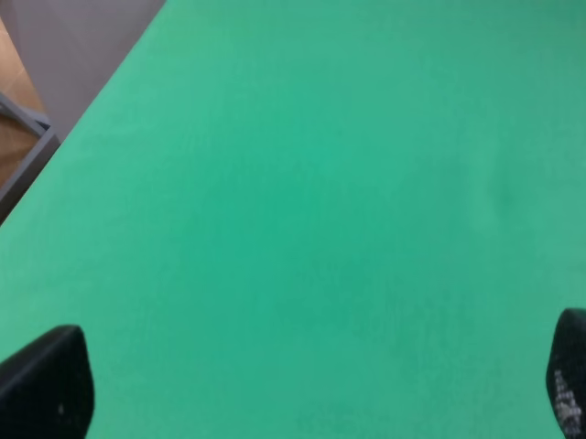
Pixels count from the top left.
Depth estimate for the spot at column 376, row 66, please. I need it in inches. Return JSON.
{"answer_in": 18.9}
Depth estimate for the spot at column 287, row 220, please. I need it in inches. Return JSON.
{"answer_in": 15.8}
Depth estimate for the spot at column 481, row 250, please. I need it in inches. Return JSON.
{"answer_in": 15.5}
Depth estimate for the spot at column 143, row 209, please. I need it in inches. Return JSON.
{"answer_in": 15.7}
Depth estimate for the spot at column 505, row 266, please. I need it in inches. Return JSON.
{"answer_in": 15.3}
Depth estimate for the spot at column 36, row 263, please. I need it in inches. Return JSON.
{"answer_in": 14.8}
